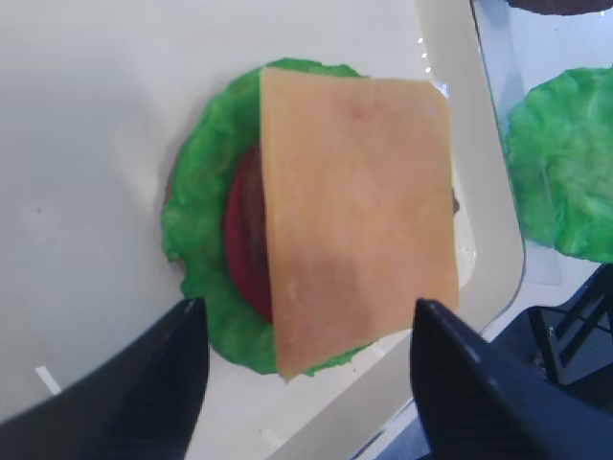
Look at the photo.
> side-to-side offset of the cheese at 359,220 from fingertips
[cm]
1.5 cm to the right.
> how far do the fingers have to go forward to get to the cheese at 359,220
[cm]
3.0 cm.
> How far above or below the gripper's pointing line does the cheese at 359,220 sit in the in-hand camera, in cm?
1.4 cm up.
